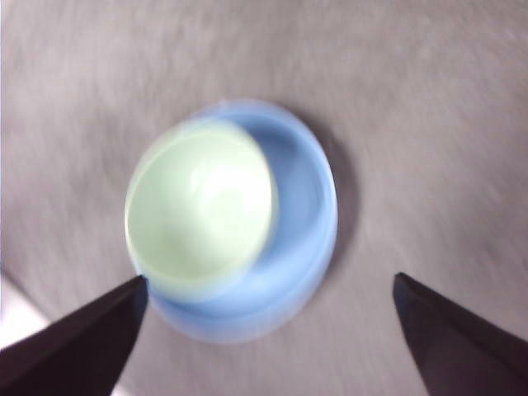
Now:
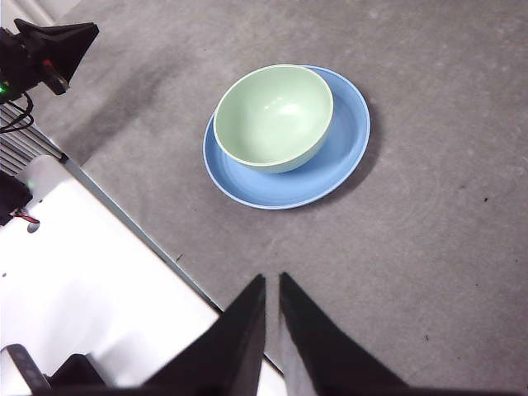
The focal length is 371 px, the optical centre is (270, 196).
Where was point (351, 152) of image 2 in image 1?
[322, 225]
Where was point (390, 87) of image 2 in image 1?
[357, 106]
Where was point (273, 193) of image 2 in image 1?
[234, 303]
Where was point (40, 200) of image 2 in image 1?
out of view
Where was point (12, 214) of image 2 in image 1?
out of view
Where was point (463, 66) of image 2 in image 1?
[457, 48]
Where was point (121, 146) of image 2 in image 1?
[56, 255]
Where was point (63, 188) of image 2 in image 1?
[12, 320]
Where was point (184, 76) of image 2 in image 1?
[103, 143]
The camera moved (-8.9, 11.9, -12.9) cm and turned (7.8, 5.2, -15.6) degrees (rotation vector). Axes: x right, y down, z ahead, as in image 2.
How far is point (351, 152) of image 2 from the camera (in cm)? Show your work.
In image 1: (322, 225)
Lens distortion: small
With the camera's turn undone = (322, 225) rotated by (-7.8, -5.2, 15.6) degrees = (272, 284)
Parallax in y = 284 - 152 = 132 px
Pixels from centre = 284 - 196 = 88 px
Depth = (focal length · move down - pixels from centre · move ahead) / parallax = (371 · 11.9 - 88 · (-12.9)) / 132 = (4414.9 - (-1135.2)) / 132 = 5550.1 / 132 = 42.0 cm
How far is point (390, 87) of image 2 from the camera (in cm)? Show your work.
In image 1: (357, 106)
Lens distortion: small
With the camera's turn undone = (357, 106) rotated by (-7.8, -5.2, 15.6) degrees = (335, 180)
Parallax in y = 180 - 87 = 93 px
Pixels from centre = 180 - 196 = -16 px
Depth = (focal length · move down - pixels from centre · move ahead) / parallax = (371 · 11.9 - (-16) · (-12.9)) / 93 = (4414.9 - 206.4) / 93 = 4208.5 / 93 = 45.3 cm
